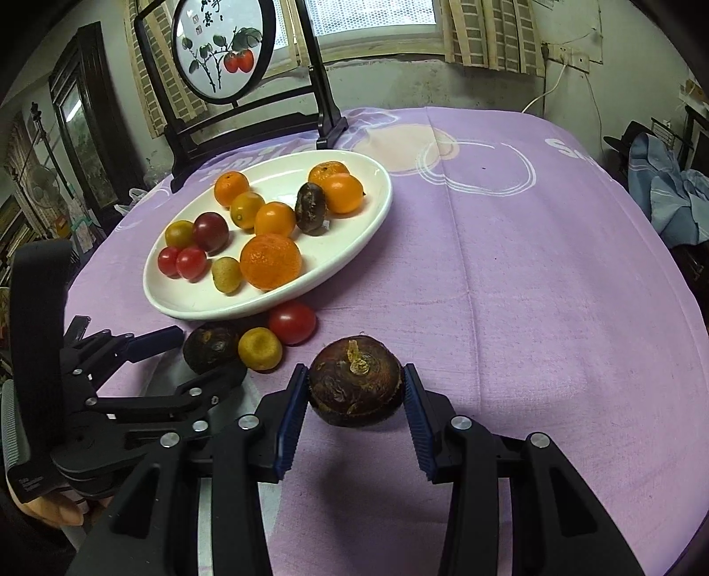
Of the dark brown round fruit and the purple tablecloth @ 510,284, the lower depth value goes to the dark brown round fruit.
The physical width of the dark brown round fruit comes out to 1.5 inches.
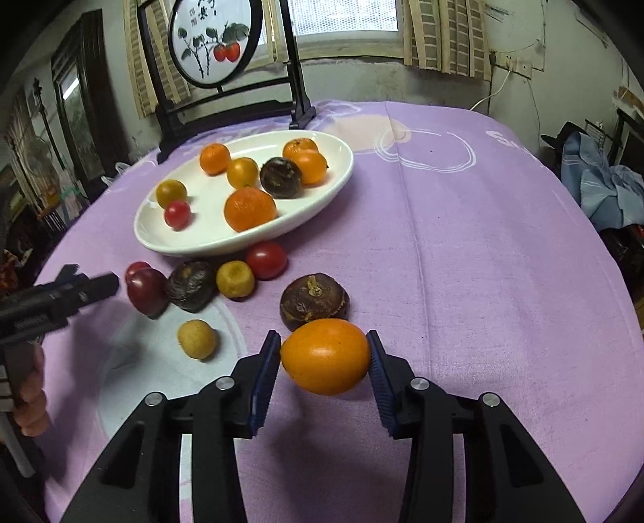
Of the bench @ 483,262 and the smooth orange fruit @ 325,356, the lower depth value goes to the smooth orange fruit.
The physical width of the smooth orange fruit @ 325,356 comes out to 1.5 inches.
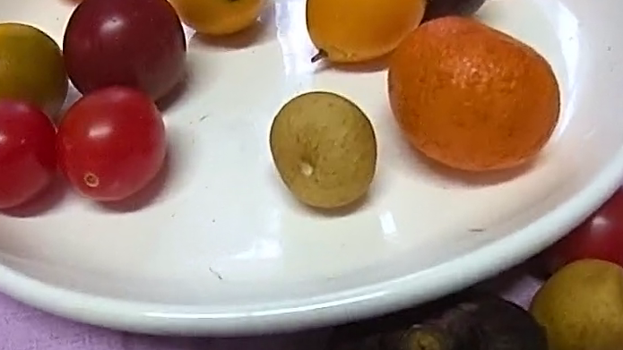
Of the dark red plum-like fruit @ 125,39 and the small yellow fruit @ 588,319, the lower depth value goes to the small yellow fruit.
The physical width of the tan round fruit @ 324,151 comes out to 1.0 inches.
